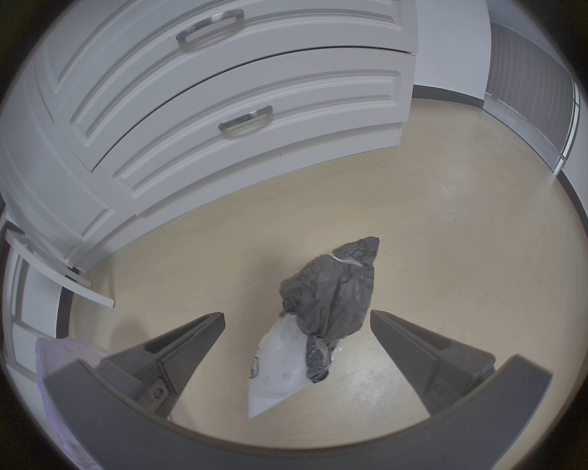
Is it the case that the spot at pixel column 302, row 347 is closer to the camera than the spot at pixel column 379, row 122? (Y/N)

Y.

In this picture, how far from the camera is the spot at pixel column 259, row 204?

Approximately 0.360 m.

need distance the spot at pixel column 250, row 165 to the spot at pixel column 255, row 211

Approximately 0.115 m.

